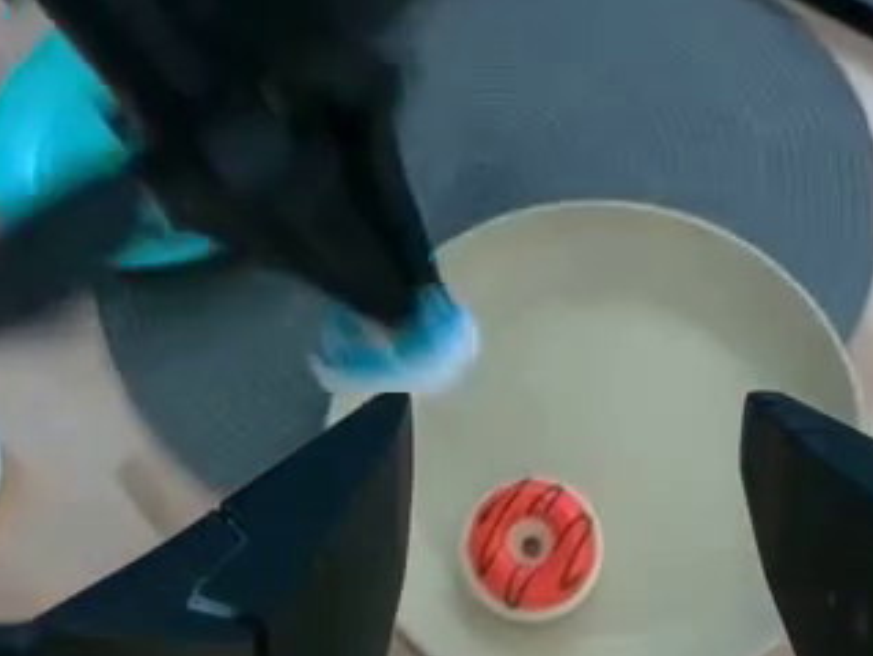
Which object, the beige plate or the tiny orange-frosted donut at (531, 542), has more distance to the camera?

My answer is the beige plate.

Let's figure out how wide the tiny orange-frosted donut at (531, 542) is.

Approximately 4.8 cm.

